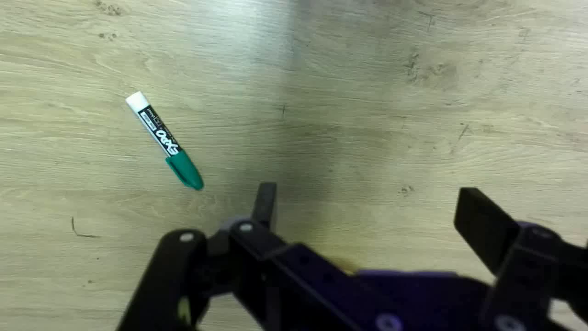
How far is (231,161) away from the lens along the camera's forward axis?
404mm

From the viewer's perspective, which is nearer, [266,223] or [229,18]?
[266,223]

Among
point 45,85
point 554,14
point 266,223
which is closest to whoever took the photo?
point 266,223

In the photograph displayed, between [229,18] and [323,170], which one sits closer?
[229,18]

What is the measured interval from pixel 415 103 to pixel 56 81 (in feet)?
1.302

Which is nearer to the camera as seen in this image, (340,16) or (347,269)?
(340,16)

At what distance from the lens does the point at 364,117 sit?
0.410 meters

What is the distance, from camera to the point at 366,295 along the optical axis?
76 millimetres

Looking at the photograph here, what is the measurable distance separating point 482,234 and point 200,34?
1.055 feet

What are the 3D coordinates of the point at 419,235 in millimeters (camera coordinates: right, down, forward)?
(178, 99, 487)

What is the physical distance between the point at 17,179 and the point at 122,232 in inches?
4.81

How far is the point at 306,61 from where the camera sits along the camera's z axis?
37.6cm

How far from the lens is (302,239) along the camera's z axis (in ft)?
1.508

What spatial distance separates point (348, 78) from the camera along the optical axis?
0.390 metres

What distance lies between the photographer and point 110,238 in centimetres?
41.6

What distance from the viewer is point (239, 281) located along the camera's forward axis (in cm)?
11.8

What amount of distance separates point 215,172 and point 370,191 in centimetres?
20.3

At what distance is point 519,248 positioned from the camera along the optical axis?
0.327 feet

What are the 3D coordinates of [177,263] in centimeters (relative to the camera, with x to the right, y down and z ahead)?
(-3.4, 2.8, 9.6)

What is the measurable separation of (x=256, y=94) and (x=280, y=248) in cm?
30.3

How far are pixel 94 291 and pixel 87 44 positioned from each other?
1.004ft

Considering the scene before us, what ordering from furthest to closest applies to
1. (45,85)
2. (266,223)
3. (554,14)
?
(554,14) → (45,85) → (266,223)

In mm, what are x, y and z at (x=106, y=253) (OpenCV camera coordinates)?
(-238, 110, 422)
